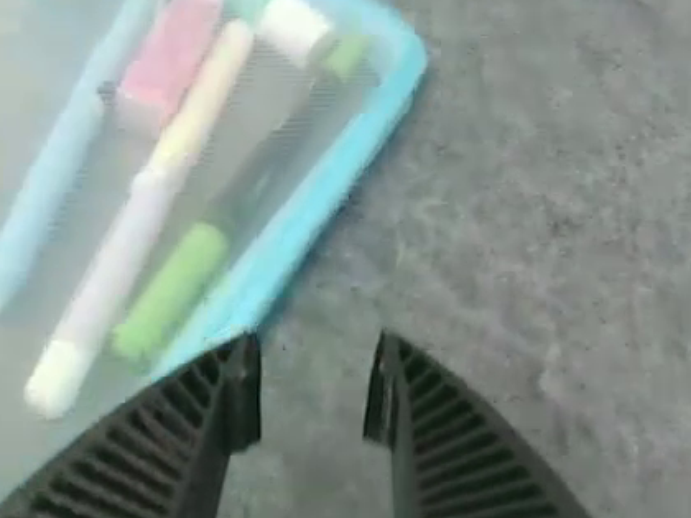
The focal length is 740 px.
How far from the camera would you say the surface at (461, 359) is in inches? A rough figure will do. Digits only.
8
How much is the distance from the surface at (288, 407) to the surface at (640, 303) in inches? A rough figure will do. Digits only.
5
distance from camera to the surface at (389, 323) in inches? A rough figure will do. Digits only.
8
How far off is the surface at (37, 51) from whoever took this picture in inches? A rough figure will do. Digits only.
9
